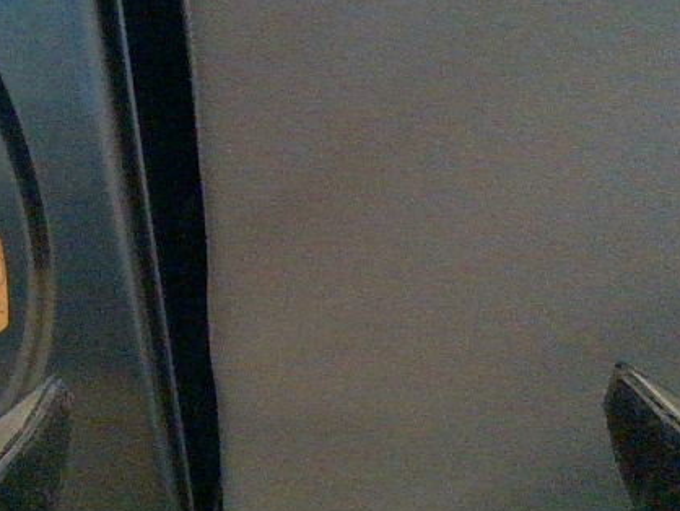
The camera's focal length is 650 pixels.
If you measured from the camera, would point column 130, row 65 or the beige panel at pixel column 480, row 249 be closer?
Point column 130, row 65.
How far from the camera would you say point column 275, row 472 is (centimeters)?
42.5 centimeters.
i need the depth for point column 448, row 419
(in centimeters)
39.2 centimeters.
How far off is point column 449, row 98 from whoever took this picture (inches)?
11.4 inches.
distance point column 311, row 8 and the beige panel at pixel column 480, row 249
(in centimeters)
14.3 centimeters.
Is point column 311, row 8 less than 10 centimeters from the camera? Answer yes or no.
No.
